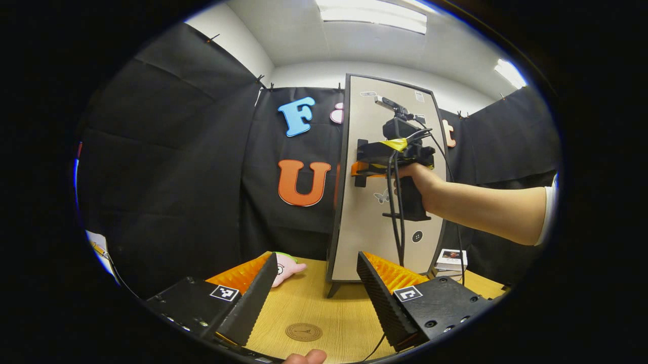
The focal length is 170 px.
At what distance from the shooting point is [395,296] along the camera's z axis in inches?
2.57

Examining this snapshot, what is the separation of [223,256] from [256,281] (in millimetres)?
959

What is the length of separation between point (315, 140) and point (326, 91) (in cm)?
49.0

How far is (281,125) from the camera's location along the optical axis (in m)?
0.994

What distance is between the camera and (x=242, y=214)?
0.915m

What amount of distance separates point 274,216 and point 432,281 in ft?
2.997

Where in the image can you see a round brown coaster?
(304, 331)

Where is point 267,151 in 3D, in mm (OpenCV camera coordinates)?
(-340, -220, 939)

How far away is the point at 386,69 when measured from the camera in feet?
4.373

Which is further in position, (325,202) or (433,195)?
(325,202)

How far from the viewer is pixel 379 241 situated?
0.422m

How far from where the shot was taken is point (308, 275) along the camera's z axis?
60.1 cm

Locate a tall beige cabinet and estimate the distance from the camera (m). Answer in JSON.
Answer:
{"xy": [364, 222], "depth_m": 0.430}

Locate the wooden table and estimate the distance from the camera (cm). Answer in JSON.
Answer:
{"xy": [324, 303], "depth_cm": 40.0}

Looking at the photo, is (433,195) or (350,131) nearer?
(433,195)

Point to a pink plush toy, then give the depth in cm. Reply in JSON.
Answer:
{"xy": [286, 268], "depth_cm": 53.0}

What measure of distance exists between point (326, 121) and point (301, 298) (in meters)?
1.072

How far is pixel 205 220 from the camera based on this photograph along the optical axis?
0.681 metres

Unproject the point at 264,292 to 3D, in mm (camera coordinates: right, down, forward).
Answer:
(-46, 97, 93)

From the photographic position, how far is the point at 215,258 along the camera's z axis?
70.5cm

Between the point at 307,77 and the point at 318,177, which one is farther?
the point at 307,77
